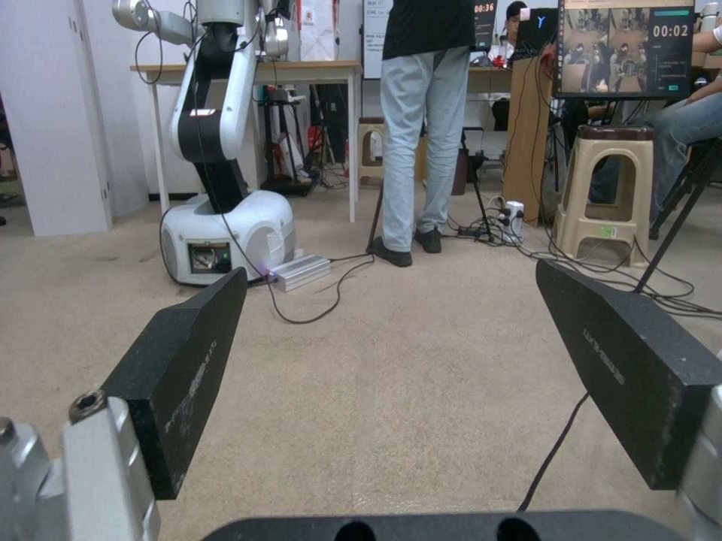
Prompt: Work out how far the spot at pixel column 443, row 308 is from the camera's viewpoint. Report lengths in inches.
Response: 49.6 inches

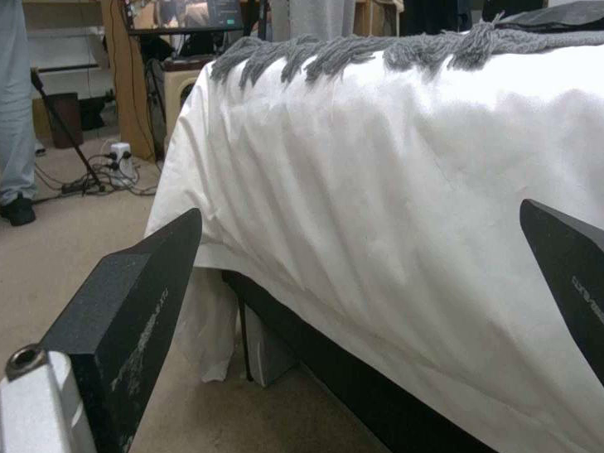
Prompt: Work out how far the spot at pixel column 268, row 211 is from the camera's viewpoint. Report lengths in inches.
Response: 18.6 inches

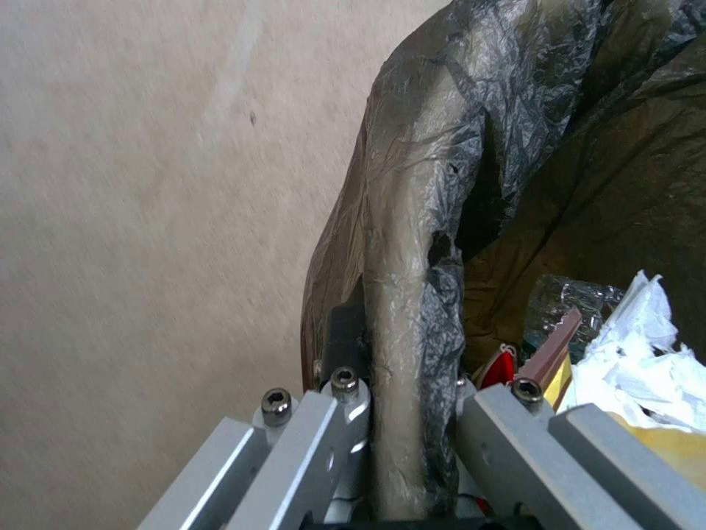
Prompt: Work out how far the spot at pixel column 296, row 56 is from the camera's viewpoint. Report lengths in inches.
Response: 24.6 inches

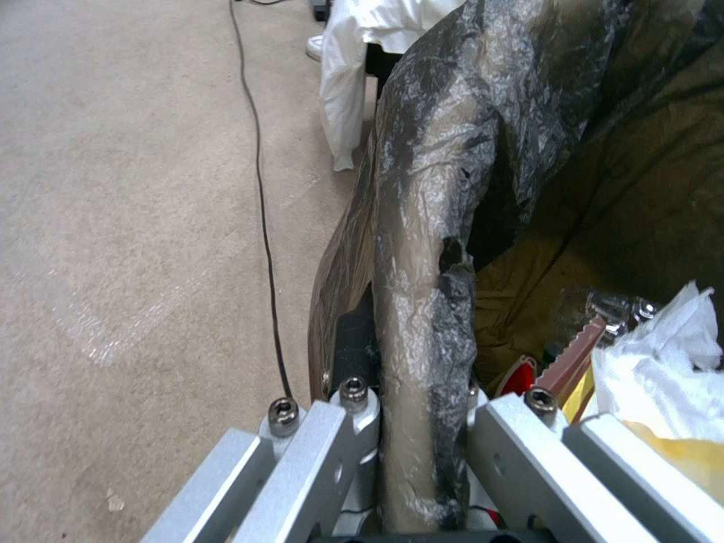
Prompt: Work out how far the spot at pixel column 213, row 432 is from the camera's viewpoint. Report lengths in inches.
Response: 21.4 inches

